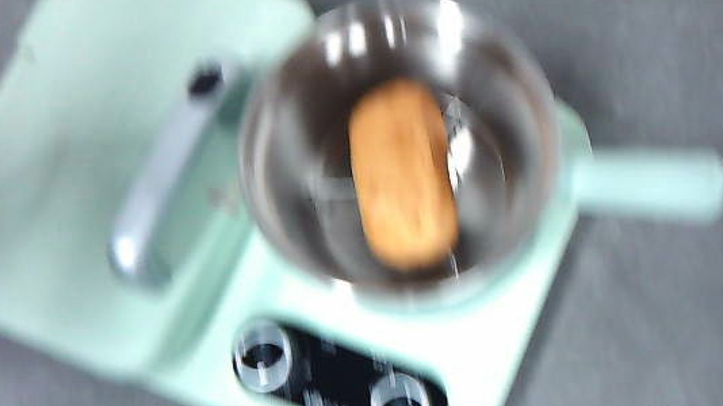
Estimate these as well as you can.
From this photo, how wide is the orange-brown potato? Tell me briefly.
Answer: Something like 4.5 cm.
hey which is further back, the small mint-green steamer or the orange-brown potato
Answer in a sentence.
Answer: It's the small mint-green steamer.
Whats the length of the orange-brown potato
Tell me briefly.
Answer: 9.7 cm.
